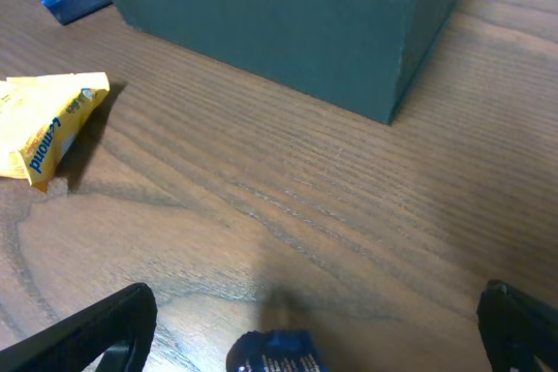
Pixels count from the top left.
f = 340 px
1. Suppose the yellow packet near (40, 107) gets bumped leftward in the photo. Does that move it toward the centre?
No.
2. If this photo were printed on clear film and viewed from the front, would the yellow packet near (40, 107) be on the right or left of the small blue packet near (274, 350)?
Left.
3. Which of the small blue packet near (274, 350) or the yellow packet near (40, 107) could the wrist camera touch with a longer straight move?
The yellow packet.
4. If two balls were rolled at equal speed straight from the camera, one to the small blue packet near (274, 350) and one to the yellow packet near (40, 107), which object would be hit first, the small blue packet near (274, 350) or the yellow packet near (40, 107)?
The small blue packet.
